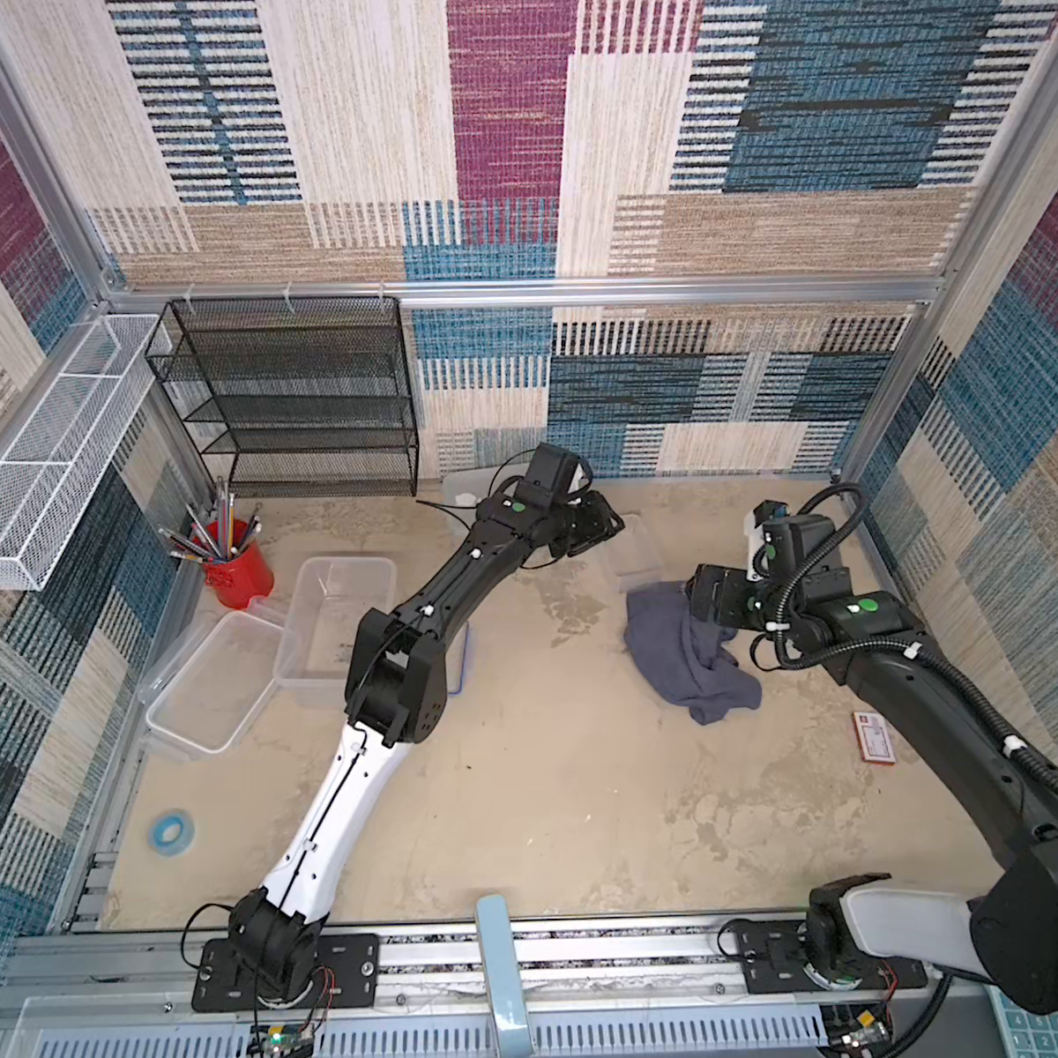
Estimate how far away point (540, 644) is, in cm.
101.9
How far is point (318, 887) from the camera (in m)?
0.658
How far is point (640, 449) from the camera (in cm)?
122.3
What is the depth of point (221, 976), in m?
0.744
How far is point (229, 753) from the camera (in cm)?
91.9
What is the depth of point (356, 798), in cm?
66.9
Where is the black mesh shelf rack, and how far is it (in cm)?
(293, 406), 113.7 cm
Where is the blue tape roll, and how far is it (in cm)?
(171, 833), 84.7 cm
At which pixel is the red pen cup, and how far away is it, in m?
(238, 577), 1.005 m
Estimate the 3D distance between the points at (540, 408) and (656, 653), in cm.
45.8
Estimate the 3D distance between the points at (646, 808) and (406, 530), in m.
0.592
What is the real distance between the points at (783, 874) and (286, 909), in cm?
57.8
